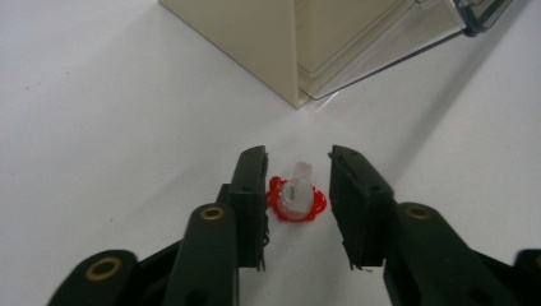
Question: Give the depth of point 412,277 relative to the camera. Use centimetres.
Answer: Its depth is about 5.8 cm.

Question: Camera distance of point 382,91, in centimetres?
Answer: The camera is 16.8 cm from point 382,91.

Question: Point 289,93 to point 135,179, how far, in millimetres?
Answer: Best guess: 89 mm.

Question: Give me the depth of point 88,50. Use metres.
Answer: Approximately 0.166 m.

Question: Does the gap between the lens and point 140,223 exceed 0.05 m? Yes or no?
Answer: yes

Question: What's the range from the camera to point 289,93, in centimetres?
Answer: I'd estimate 15.2 cm.

